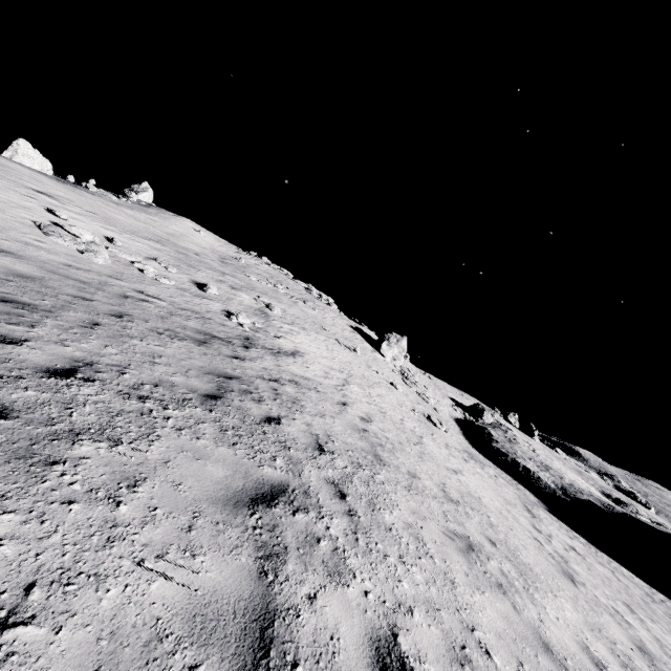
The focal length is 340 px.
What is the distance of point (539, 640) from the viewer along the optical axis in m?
4.32

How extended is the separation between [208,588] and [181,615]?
0.94ft

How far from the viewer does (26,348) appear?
4578 millimetres

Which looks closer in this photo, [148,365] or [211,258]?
[148,365]

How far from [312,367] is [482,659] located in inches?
494

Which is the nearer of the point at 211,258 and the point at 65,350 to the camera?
the point at 65,350

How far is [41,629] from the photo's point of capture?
184 centimetres

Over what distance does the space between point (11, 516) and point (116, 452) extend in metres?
1.13

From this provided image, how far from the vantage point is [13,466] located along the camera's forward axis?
8.88ft

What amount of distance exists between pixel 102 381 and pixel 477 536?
7303 millimetres

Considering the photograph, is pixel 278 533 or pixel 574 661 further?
pixel 574 661

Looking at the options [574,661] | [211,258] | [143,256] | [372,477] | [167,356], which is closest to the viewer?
[574,661]

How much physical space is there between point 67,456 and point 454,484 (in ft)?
31.6

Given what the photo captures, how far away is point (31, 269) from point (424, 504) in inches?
425

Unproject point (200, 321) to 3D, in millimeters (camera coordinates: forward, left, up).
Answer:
(12359, 4963, 521)

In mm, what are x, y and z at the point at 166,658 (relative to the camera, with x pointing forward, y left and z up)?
(1998, 1008, -1926)

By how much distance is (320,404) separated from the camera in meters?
9.78

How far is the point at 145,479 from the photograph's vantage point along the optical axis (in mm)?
3281

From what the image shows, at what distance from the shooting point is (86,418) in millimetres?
3729

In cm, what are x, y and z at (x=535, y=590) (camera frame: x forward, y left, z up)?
(579, -345, -441)

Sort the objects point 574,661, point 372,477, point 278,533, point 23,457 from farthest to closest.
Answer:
point 372,477
point 574,661
point 278,533
point 23,457

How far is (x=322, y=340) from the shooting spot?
23.8m

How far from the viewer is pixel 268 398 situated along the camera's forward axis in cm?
761
